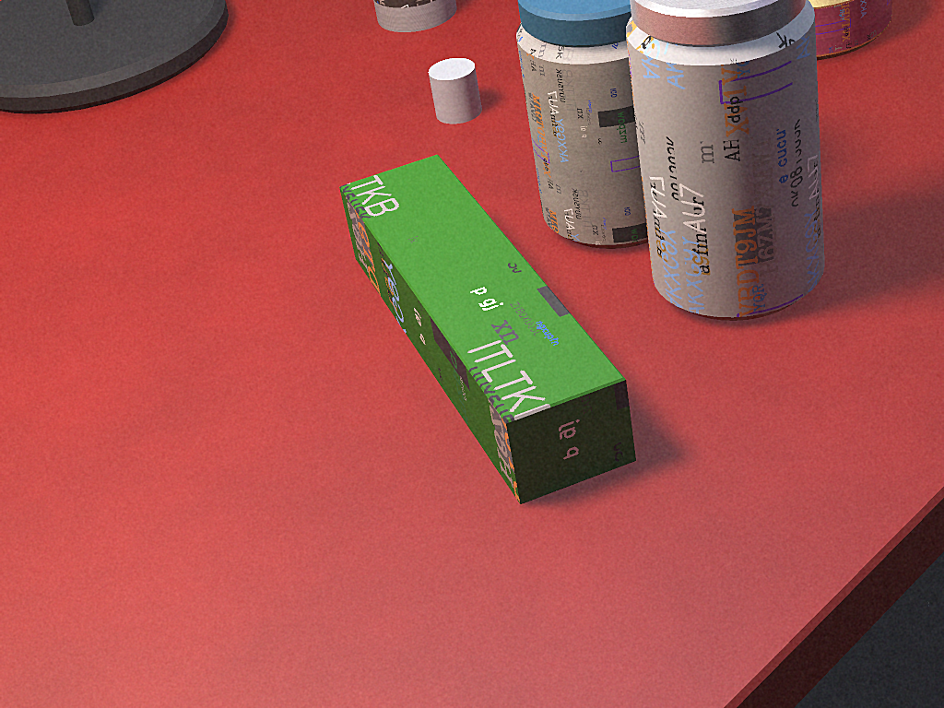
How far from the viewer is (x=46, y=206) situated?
88.2 centimetres

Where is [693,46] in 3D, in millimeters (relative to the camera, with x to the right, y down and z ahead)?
(81, -113, 645)

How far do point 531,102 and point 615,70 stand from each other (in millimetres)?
47

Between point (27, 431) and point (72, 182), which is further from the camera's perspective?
point (72, 182)

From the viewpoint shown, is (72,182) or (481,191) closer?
(481,191)

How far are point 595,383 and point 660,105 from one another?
113 mm

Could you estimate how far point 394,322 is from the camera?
75.2 cm

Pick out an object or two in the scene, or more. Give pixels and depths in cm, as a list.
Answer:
- box (489, 330): 66.7 cm

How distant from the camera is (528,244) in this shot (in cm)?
78.6

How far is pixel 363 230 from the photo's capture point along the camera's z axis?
2.475 feet

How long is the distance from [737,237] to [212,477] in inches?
8.87

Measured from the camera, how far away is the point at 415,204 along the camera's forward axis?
75.1cm

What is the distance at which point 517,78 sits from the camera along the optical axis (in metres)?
0.917

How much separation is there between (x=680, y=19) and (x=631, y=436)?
15.3cm

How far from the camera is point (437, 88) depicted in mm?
878

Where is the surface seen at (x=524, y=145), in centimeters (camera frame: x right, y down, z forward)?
(2.5, -10.2, 85.9)

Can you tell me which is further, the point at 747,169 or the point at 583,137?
the point at 583,137

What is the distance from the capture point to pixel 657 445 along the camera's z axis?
2.164 feet
